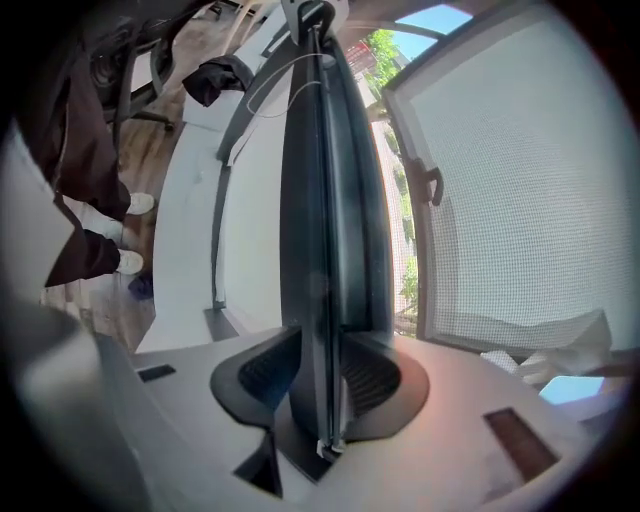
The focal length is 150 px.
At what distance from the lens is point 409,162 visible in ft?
1.04

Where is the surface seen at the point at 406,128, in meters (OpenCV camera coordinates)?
(0.245, -0.353, 0.321)

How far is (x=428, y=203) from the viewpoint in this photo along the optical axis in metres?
0.31

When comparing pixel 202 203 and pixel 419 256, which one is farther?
pixel 202 203

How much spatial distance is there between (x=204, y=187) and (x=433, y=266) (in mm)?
1062

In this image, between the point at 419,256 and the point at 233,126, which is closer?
the point at 419,256

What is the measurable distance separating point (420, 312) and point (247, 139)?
38.56 inches

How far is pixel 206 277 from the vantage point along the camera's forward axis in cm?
68.0

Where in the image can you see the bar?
(325, 150)

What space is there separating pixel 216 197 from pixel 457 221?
1.04 metres

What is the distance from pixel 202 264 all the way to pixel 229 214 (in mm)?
299

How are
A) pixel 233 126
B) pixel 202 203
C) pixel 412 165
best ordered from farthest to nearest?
pixel 202 203 > pixel 233 126 > pixel 412 165

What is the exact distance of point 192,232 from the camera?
2.106ft

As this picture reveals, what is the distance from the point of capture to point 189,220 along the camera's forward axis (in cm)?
63.1

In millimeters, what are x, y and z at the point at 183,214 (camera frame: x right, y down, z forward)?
(-704, -197, 609)

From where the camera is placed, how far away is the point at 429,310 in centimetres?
29.6

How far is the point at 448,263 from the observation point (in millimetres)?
281

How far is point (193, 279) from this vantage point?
63.0 centimetres
